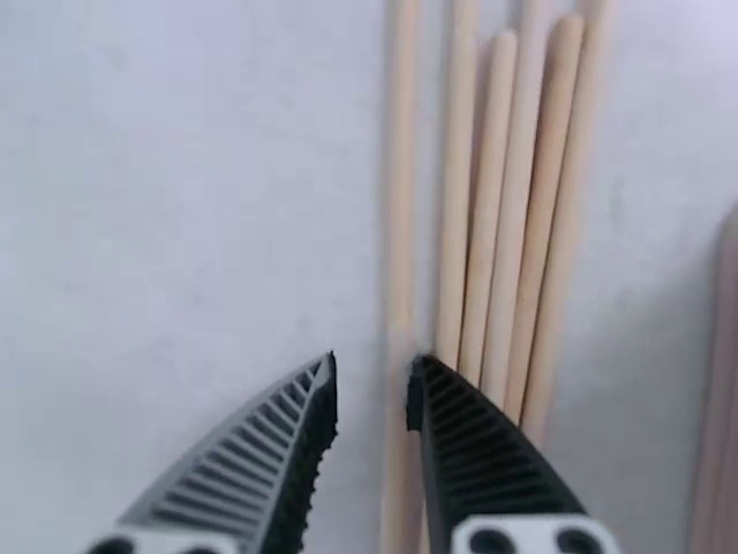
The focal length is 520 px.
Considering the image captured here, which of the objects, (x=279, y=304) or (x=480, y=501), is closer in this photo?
(x=480, y=501)

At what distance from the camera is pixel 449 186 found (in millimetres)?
120

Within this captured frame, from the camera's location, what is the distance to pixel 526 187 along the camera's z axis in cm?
11.9

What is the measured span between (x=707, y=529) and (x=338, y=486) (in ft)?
0.301

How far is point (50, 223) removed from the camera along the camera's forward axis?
5.00 inches

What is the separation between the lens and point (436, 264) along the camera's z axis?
12.5 cm

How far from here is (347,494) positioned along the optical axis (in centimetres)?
13.4

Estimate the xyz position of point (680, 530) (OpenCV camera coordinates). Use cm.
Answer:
(7.8, 6.4, 13.1)

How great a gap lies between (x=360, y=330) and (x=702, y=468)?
0.090 metres

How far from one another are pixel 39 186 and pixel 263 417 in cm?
8.0

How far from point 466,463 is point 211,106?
95 mm

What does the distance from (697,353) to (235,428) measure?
10.8 cm

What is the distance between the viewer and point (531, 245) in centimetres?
12.1

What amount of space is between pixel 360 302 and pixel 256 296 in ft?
0.084

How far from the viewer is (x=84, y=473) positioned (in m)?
0.136

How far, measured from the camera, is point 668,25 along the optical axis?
0.378 ft

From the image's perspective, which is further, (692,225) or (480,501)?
(692,225)

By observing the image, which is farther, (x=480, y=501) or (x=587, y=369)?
(x=587, y=369)

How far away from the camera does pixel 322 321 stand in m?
0.128

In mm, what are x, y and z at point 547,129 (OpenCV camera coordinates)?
(40, -33, 117)

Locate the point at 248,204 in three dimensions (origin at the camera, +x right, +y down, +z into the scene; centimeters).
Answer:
(-2.9, -1.7, 12.5)
